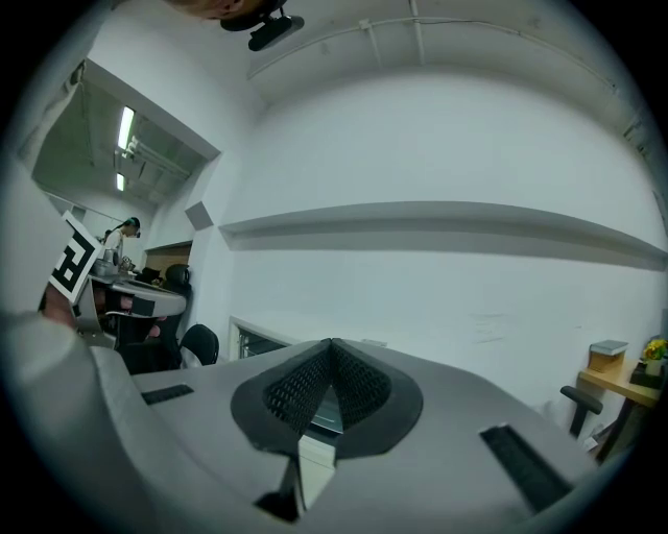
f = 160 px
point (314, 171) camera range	77 cm
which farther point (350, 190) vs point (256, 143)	Point (256, 143)
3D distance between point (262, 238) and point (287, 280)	39 cm
